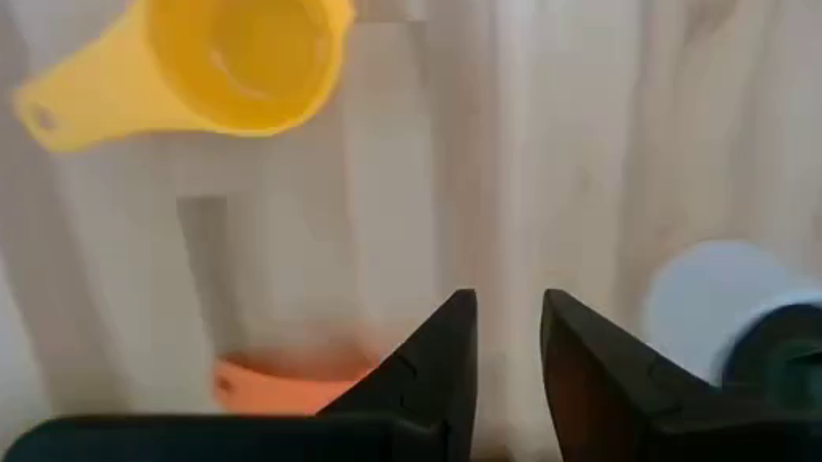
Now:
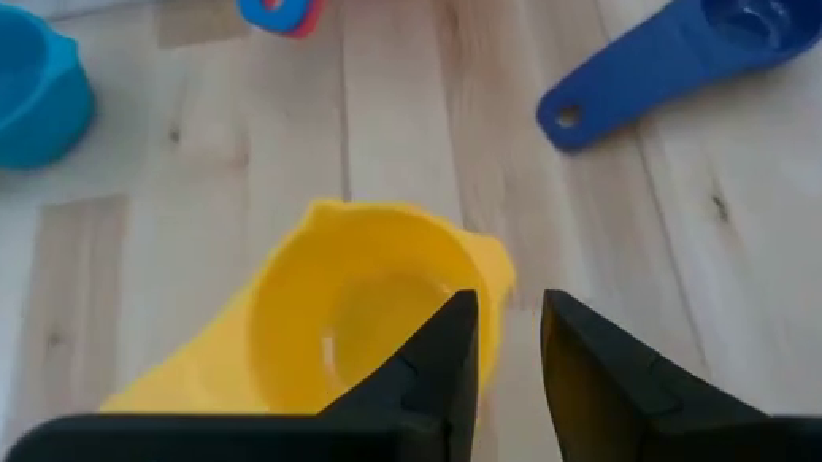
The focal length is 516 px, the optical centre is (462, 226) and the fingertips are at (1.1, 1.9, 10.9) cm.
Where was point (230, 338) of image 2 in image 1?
[134, 55]
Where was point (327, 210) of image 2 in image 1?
out of view
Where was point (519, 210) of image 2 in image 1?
out of view
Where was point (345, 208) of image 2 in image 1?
out of view
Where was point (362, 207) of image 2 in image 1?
out of view
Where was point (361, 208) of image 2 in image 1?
out of view
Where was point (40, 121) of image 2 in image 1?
out of view
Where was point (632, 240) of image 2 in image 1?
out of view
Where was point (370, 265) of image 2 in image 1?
out of view
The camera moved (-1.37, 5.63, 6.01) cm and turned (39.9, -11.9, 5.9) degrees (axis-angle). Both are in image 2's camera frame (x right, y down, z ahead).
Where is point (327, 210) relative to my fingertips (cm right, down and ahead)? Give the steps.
Same point in image 1: out of view, so can't triangulate
Estimated depth ≈ 16.4 cm
Right of the camera = (x − centre x) × depth / focal length = (327 − 462) × 16.4 / 516 = -4.3 cm
Down from the camera = (y − centre y) × depth / focal length = (210 − 226) × 16.4 / 516 = -0.5 cm
Offset = (right, down, depth) − fingertips = (-4.3, -0.5, 16.4) − (1.1, 1.9, 10.9) = (-5.4, -2.4, 5.5) cm
Would the fingertips close on that exact spot? no
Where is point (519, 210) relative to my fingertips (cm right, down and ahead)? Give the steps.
Same point in image 1: out of view, so can't triangulate
Estimated depth ≈ 21.1 cm
Right of the camera = (x − centre x) × depth / focal length = (519 − 462) × 21.1 / 516 = 2.3 cm
Down from the camera = (y − centre y) × depth / focal length = (210 − 226) × 21.1 / 516 = -0.7 cm
Offset = (right, down, depth) − fingertips = (2.3, -0.7, 21.1) − (1.1, 1.9, 10.9) = (1.2, -2.6, 10.2) cm
Would the fingertips close on that exact spot? no
